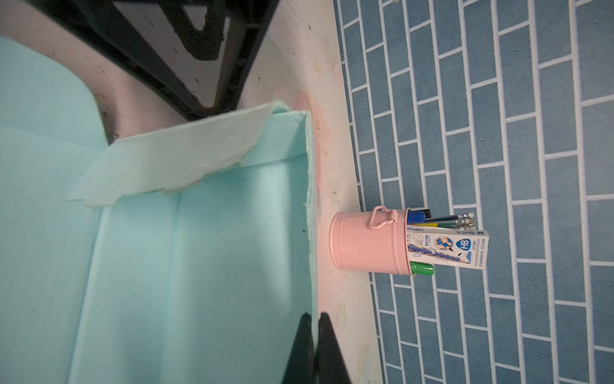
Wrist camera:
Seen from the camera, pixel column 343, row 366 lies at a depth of 3 inches.
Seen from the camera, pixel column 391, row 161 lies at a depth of 18 inches.
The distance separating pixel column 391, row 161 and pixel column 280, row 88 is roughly 11 inches.
